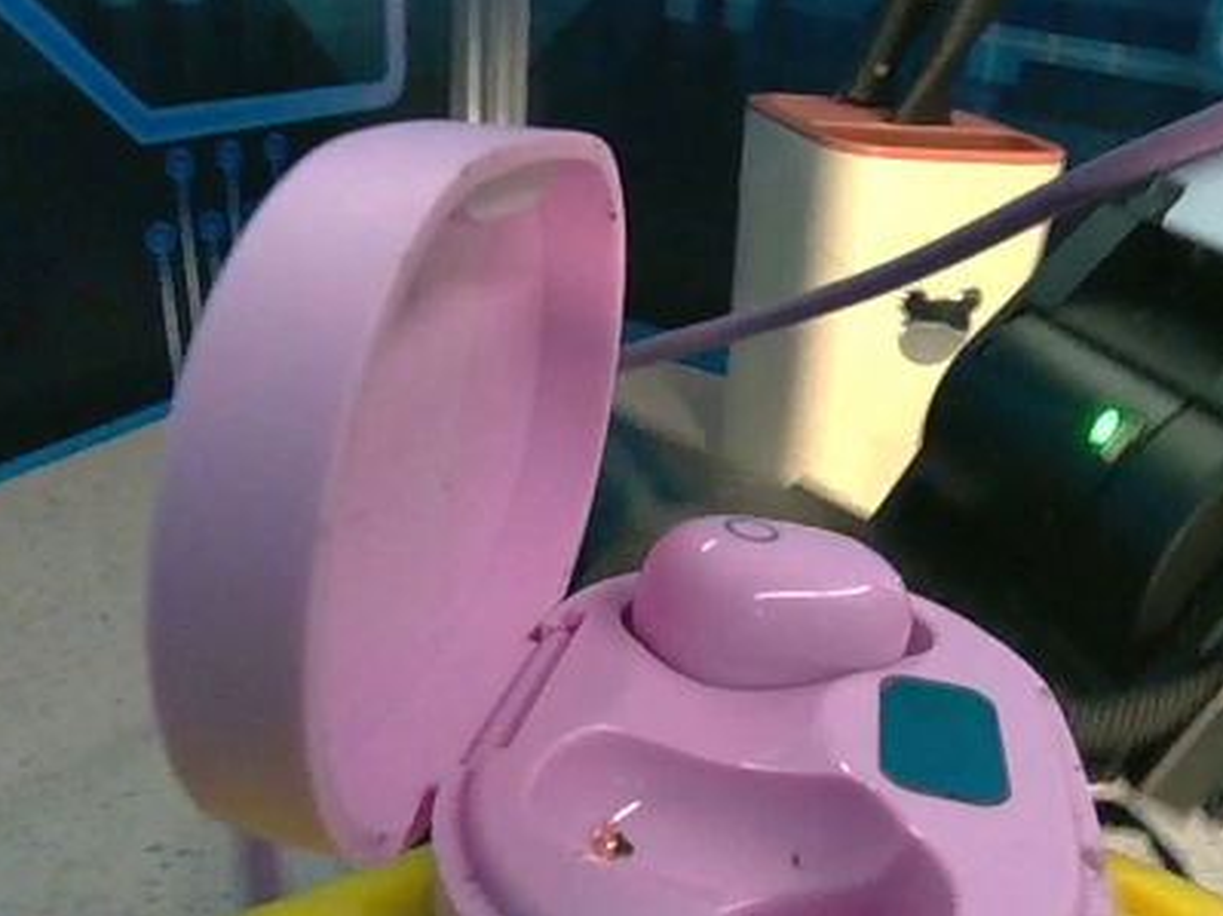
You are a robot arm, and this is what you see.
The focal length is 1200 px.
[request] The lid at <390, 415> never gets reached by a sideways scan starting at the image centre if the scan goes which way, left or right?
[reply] right
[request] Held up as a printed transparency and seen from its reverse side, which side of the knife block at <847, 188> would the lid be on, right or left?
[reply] right
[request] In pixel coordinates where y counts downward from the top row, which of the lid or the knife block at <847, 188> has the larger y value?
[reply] the lid
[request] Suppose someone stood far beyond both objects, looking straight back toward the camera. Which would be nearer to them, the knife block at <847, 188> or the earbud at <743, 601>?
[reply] the knife block
